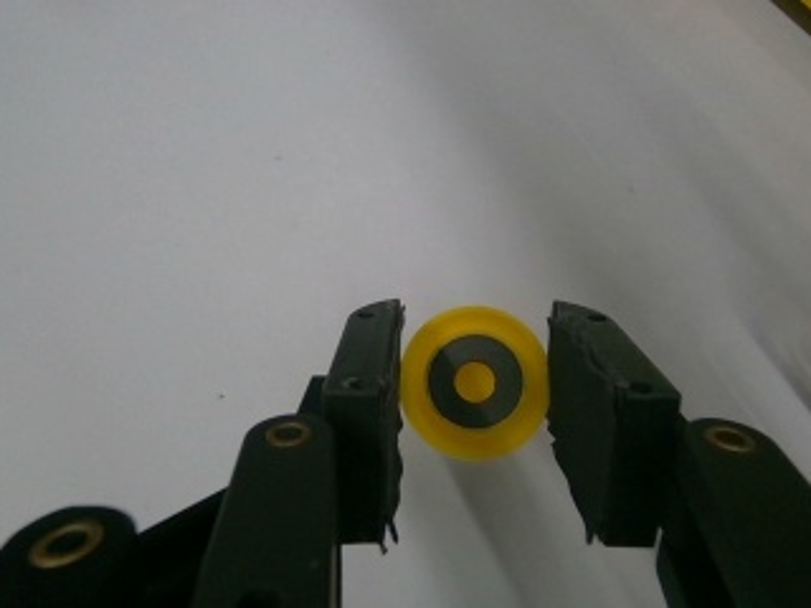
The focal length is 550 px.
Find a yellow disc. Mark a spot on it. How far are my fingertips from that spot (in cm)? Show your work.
Where the fingertips would meet: pixel (463, 336), depth: about 11.2 cm
Yellow disc: pixel (482, 325), depth: about 9.1 cm
Ahead = object depth - fingertip depth = 9.1 - 11.2 = -2.1 cm
Right of the fingertips: about 0.2 cm
Down from the fingertips: about -0.3 cm
Straight-line distance = sqrt(ahead^2 + right^2 + down^2) = sqrt((-2.1)^2 + 0.2^2 + (-0.3)^2) = 2.1 cm
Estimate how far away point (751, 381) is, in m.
0.134
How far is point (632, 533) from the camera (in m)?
0.071
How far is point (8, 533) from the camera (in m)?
0.130
